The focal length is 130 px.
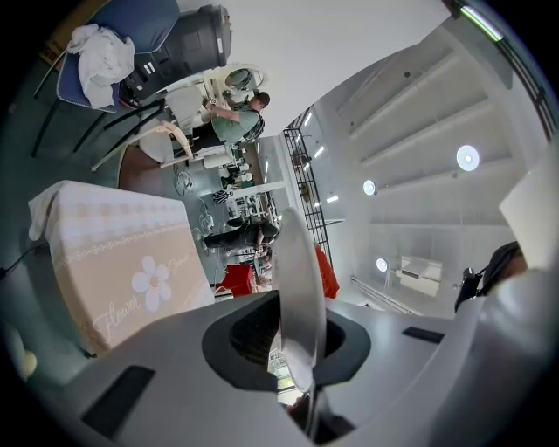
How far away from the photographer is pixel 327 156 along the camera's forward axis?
6.382 meters

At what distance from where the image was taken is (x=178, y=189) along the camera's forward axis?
1.554m

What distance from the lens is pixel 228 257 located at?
3.168m

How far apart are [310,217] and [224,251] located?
3415mm

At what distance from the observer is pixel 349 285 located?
5.395m

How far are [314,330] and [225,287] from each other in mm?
1493

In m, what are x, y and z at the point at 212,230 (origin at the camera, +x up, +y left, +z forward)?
(-0.144, 1.466, 2.602)

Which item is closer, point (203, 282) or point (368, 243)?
point (203, 282)

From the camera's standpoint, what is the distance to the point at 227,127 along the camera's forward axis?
1.486 m

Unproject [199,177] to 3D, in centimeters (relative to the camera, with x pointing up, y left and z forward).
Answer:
(99.3, 174.4, 244.2)

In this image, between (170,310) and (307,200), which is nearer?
(170,310)

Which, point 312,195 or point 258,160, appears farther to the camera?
point 258,160

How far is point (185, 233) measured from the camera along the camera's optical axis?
0.602m

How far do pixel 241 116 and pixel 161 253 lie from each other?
74.32 inches

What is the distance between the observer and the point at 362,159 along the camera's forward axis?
16.345 ft

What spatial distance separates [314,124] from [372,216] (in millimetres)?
5870

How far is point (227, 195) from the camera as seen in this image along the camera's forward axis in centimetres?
319.7
